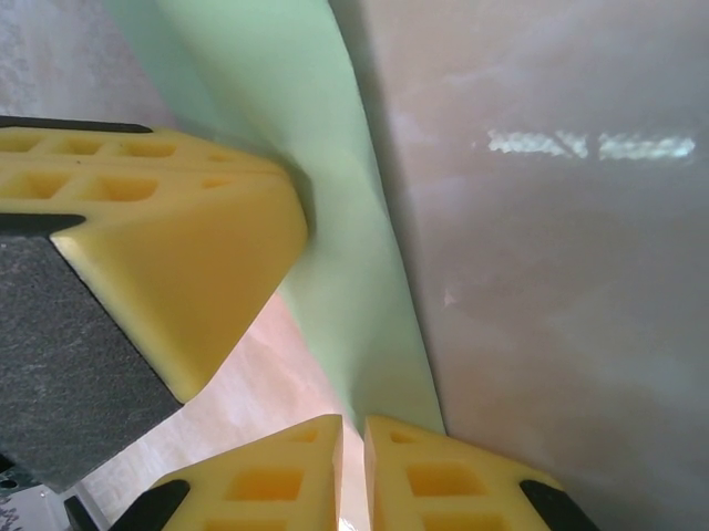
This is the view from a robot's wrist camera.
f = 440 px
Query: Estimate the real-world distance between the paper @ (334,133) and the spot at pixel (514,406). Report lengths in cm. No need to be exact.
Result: ~5 centimeters
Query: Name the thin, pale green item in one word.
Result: Paper
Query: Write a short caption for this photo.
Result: Yellow grippers near green paper
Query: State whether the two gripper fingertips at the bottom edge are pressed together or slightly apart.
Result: Slightly apart
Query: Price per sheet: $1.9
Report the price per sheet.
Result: $1.9
